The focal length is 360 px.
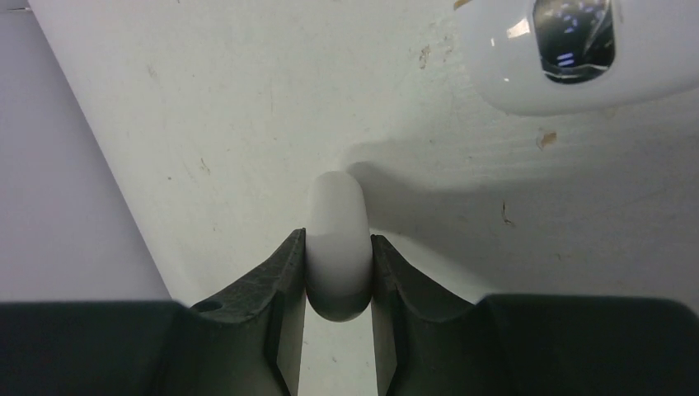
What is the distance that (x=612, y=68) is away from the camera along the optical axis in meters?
0.065

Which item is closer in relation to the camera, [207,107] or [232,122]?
[232,122]

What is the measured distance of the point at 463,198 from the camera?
0.127 metres

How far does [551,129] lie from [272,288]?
0.085m

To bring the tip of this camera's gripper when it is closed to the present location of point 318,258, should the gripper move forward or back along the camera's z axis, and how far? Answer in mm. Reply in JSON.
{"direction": "back", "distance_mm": 27}

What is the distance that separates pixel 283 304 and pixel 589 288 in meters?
0.091

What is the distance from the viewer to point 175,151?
13.52 inches

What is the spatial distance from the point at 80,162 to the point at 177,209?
0.442 meters

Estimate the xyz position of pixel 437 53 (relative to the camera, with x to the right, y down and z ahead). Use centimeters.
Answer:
(2.9, -4.6, 11.3)

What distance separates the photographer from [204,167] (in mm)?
305

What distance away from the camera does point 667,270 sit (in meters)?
0.090

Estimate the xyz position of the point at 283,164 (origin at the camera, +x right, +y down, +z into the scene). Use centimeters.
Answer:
(-3.6, -1.9, 20.8)

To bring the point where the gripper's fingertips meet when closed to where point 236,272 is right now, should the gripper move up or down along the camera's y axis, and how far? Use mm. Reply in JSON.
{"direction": "down", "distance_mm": 55}

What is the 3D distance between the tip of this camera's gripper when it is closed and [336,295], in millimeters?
33

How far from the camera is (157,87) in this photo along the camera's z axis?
1.039 ft

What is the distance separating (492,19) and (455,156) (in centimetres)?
5.3

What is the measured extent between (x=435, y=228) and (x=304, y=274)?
0.192 ft

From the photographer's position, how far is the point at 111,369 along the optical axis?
30mm

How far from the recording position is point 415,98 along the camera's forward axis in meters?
0.126

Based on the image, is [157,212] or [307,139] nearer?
[307,139]

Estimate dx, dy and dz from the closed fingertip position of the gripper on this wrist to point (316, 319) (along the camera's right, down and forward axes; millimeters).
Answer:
(-19, 70, 107)

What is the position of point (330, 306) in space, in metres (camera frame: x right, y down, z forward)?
(-0.006, 0.037, 0.121)

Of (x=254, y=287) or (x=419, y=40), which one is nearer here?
(x=254, y=287)

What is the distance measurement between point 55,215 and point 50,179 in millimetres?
70

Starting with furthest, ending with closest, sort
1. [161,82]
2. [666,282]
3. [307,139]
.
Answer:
1. [161,82]
2. [307,139]
3. [666,282]

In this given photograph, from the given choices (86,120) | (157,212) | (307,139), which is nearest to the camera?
(307,139)

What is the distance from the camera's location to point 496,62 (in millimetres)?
79
